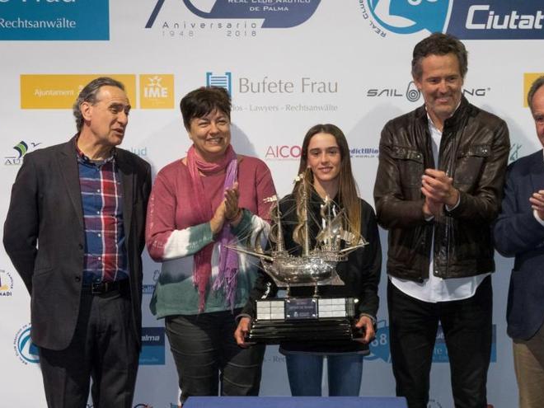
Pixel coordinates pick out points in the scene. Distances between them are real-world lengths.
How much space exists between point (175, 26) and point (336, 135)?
1.54 metres

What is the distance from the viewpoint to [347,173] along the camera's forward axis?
326 cm

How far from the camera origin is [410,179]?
3.17 meters

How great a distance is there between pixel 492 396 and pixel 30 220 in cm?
284

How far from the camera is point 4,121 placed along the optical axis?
4.44m

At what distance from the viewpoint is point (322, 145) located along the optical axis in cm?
327

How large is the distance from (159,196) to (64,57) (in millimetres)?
1519

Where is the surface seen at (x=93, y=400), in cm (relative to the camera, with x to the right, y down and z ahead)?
(-83, 91, 343)

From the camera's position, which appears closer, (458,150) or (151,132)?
(458,150)

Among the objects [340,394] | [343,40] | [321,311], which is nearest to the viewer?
[321,311]

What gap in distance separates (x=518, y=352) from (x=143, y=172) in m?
1.90

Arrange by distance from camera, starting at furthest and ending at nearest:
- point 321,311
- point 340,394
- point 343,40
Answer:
point 343,40 > point 340,394 > point 321,311

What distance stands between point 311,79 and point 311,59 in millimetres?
116

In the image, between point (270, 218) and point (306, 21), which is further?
point (306, 21)

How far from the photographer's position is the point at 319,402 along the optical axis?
2.28 m

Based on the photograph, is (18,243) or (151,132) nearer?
(18,243)

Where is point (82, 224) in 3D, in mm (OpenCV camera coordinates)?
(-840, 91, 3274)

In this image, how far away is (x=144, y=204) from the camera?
351 centimetres

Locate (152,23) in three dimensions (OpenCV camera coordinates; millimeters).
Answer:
(-703, -1067, 4362)

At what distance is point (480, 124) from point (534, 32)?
1.45 metres

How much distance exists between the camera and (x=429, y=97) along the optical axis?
10.4 ft

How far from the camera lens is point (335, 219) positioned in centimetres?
294

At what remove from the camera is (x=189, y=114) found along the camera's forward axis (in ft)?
11.0
